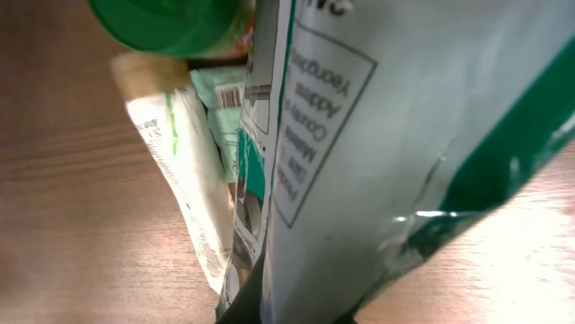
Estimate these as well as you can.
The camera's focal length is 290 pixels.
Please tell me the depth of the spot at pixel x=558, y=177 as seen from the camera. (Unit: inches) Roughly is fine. Maybe 7 in.
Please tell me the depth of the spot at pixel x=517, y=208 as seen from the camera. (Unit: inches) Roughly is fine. Maybe 7 in.
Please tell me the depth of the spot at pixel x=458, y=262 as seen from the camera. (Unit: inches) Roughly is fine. Maybe 8 in.
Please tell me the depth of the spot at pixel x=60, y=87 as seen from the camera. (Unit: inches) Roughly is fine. Maybe 10 in.
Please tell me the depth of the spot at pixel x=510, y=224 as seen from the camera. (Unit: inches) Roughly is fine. Maybe 7 in.
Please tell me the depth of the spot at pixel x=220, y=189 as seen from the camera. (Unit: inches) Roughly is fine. Maybe 8 in.
